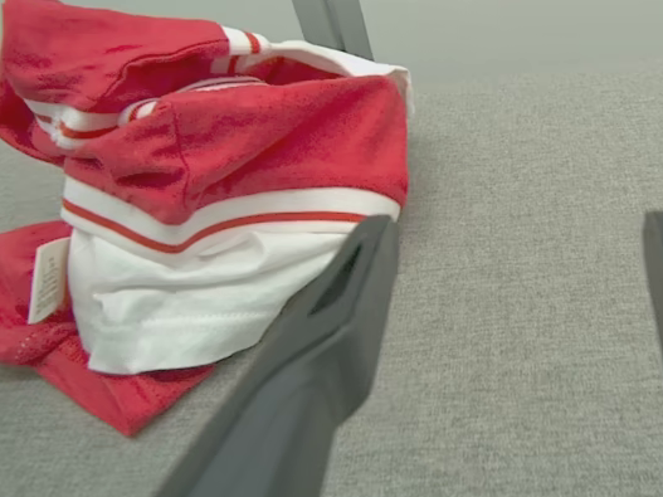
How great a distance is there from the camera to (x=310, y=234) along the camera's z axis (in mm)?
252

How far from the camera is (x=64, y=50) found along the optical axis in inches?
9.89

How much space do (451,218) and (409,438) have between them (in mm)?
112

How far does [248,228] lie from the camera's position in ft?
0.819

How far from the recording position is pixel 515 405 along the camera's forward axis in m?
0.205

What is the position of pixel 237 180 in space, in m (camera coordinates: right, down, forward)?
(-0.033, -0.025, 0.246)

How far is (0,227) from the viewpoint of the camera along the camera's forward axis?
39.7 centimetres

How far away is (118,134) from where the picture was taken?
0.235m

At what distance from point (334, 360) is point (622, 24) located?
0.707 meters

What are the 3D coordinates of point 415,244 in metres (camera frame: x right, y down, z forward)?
(0.037, -0.001, 0.280)

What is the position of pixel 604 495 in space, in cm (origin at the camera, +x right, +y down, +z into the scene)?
(7.8, 7.3, 17.5)

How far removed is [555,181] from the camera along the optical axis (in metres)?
0.290

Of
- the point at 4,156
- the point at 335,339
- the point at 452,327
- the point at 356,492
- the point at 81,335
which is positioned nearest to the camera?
the point at 335,339

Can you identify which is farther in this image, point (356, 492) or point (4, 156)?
point (4, 156)

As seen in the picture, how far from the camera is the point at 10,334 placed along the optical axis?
0.281 metres

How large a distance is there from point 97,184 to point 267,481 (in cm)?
20.1

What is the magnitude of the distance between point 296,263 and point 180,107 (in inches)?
2.76

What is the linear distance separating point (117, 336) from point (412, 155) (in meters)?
0.171

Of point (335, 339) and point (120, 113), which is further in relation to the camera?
point (120, 113)

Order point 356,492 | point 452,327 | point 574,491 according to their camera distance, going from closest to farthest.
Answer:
point 574,491, point 356,492, point 452,327

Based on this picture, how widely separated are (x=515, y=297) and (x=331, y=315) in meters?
0.165

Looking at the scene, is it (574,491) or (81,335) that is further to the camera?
(81,335)

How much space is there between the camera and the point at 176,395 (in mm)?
248
